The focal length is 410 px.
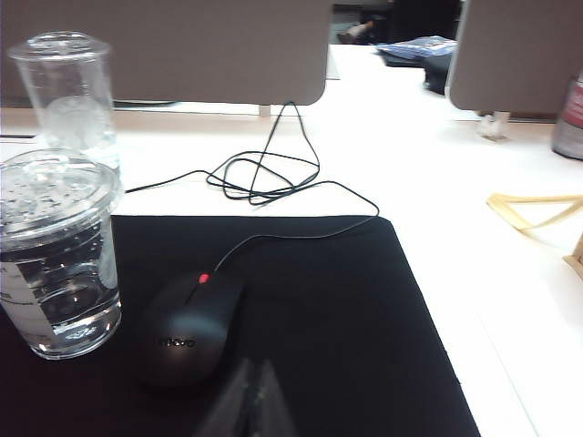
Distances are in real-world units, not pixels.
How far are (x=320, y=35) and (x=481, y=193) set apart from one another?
32.9cm

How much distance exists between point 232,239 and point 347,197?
0.497 feet

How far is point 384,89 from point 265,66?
330mm

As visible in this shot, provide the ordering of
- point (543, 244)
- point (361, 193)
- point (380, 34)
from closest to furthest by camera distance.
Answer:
1. point (543, 244)
2. point (361, 193)
3. point (380, 34)

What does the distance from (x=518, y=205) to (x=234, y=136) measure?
39.0 cm

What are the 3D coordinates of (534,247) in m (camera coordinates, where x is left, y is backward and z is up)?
(-0.226, -0.396, -0.029)

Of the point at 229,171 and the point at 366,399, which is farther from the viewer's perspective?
the point at 229,171

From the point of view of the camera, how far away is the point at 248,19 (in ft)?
1.986

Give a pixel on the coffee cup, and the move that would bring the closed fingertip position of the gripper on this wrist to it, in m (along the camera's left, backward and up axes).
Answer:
(56, 255), offset (0.120, -0.128, 0.017)

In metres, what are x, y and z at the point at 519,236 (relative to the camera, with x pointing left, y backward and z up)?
(-0.221, -0.412, -0.019)

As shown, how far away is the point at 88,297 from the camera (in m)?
0.254

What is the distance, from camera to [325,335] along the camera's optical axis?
0.955ft

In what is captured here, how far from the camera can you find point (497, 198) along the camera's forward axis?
46.4 cm

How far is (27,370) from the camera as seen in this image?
260 millimetres

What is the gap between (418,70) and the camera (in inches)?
40.86

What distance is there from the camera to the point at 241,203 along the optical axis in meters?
0.452

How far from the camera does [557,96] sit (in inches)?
26.23

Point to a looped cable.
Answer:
[264,177]

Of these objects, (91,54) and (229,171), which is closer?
(91,54)
